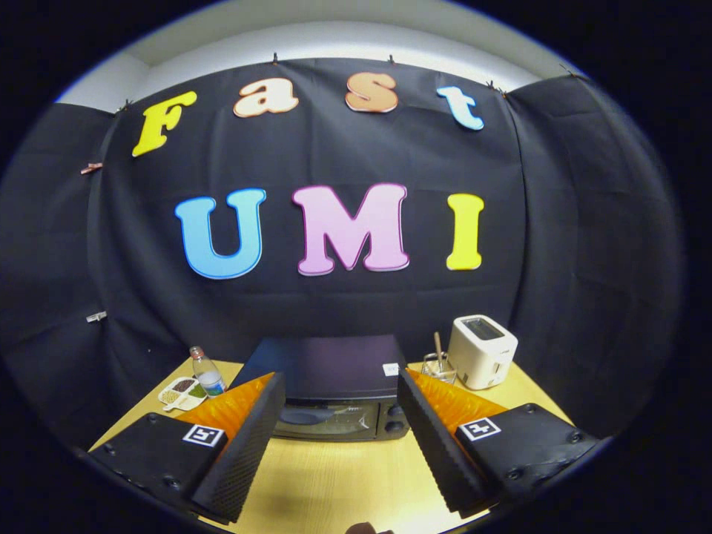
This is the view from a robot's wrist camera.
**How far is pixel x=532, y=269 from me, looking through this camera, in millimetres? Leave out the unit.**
860

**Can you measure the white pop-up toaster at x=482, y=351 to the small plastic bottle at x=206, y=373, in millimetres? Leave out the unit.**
676

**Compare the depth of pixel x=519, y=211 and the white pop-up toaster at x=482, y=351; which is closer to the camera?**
white pop-up toaster at x=482, y=351

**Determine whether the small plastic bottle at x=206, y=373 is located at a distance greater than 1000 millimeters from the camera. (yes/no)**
no

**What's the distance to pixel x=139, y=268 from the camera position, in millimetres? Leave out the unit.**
675

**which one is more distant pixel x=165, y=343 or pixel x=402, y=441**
pixel x=165, y=343

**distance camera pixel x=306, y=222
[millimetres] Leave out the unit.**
797

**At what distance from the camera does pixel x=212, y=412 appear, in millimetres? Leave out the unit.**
80

